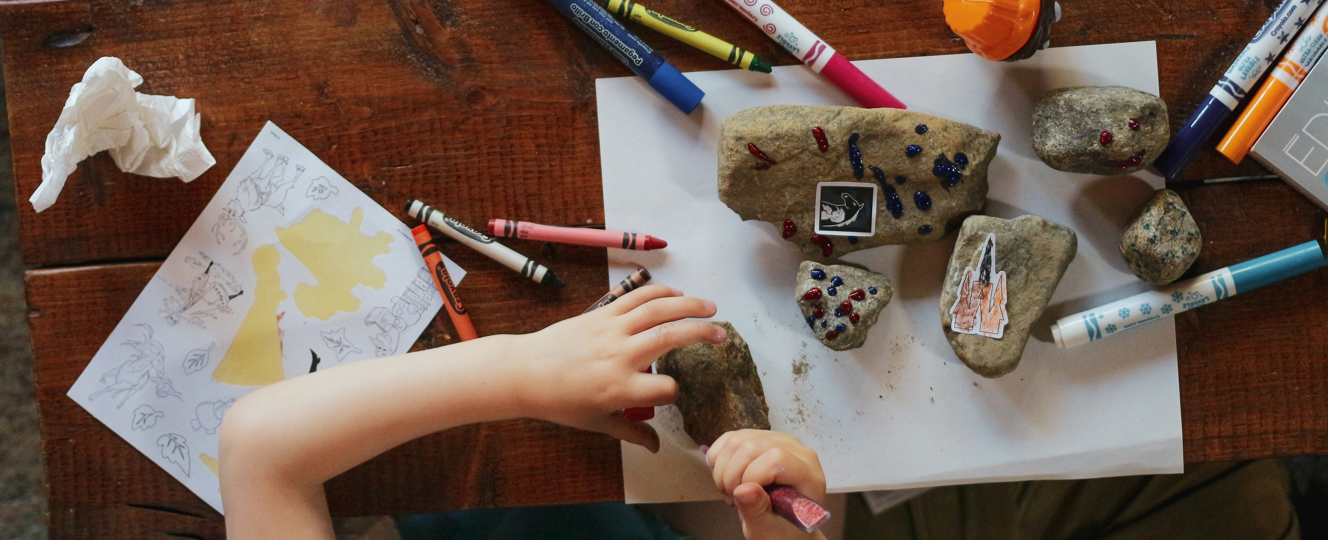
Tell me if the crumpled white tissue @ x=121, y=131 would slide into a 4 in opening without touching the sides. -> Yes
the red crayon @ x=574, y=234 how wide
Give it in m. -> Looks like 0.007 m.
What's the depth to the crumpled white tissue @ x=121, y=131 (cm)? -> I'd estimate 44.1 cm.
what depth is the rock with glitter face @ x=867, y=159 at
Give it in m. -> 0.431 m or so.
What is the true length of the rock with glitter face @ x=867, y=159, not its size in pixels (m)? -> It's 0.126 m long.
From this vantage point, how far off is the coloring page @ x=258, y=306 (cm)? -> 46.9 cm, roughly.
